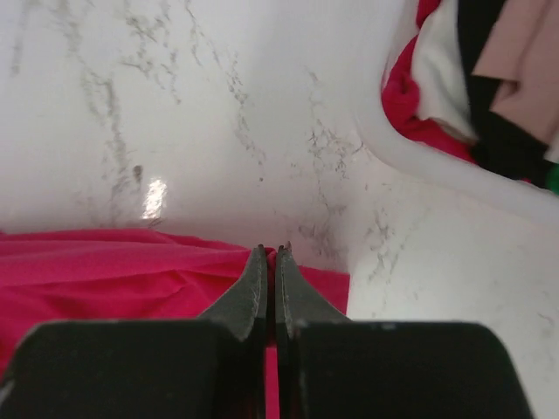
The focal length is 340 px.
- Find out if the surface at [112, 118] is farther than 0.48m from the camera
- no
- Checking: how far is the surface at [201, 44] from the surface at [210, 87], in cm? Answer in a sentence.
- The surface at [210, 87] lies at a distance from the surface at [201, 44] of about 3.2cm.
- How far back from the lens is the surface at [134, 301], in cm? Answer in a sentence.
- From where the picture was taken, the surface at [134, 301] is about 26.2cm away.
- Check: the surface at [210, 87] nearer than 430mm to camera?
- yes
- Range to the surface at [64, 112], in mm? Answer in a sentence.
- In camera coordinates, the surface at [64, 112] has a depth of 258mm.
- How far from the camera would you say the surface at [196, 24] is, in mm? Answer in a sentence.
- Relative to the camera, the surface at [196, 24] sits at a depth of 249mm.
